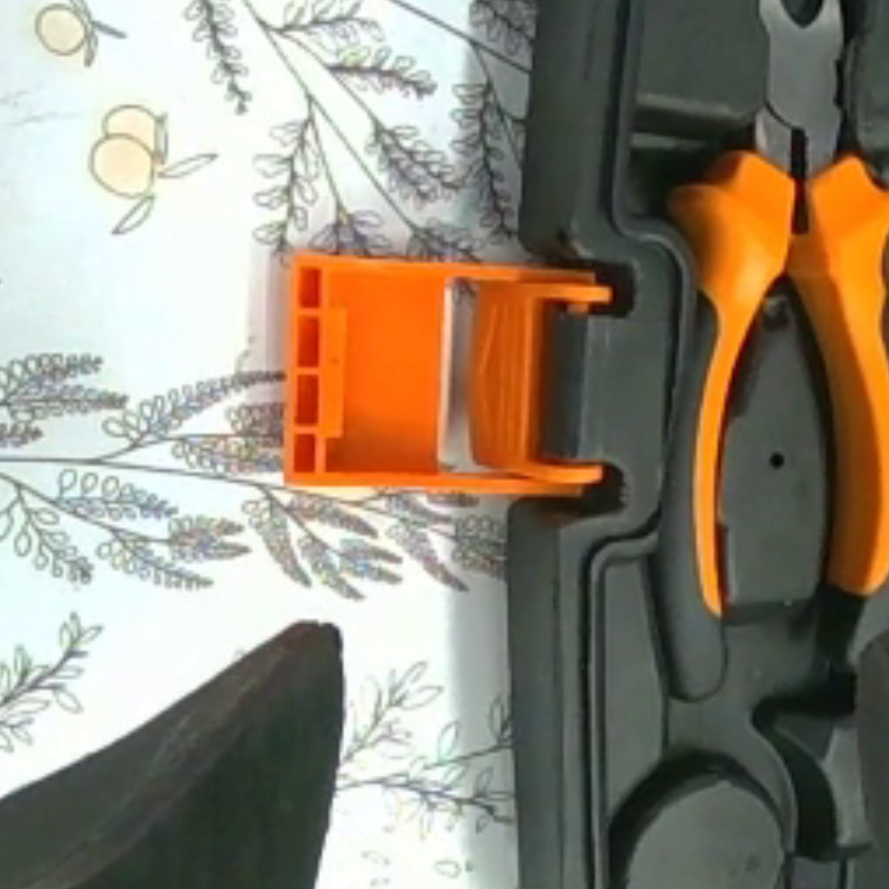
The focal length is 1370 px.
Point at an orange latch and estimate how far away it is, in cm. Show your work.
Pixel: (365, 334)
Edges: (440, 488), (452, 264)
Size in the image = √((452 − 440)² + (488 − 264)²) = 224 px
True size ≈ 3.7 cm
Distance from the camera = focal length × true size ÷ size in the image = 1370 × 3.7 ÷ 224 = 22.6 cm
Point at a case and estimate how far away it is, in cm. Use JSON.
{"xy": [701, 866], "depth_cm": 24.8}
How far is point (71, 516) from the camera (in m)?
0.205
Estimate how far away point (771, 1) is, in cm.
22.5
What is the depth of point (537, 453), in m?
0.213
